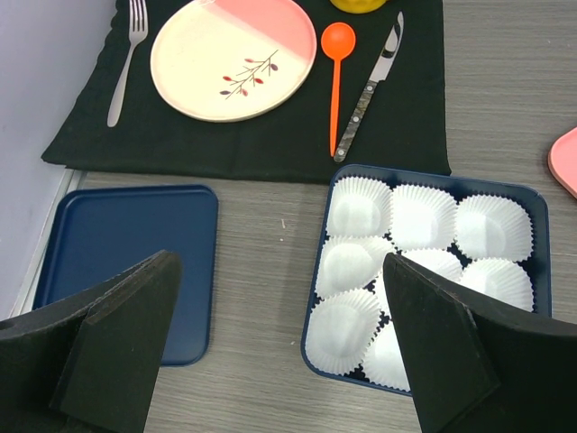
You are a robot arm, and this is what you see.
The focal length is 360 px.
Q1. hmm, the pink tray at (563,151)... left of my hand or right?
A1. right

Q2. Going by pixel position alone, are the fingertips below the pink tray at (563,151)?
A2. yes

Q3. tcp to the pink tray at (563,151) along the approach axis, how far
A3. 7.8 inches

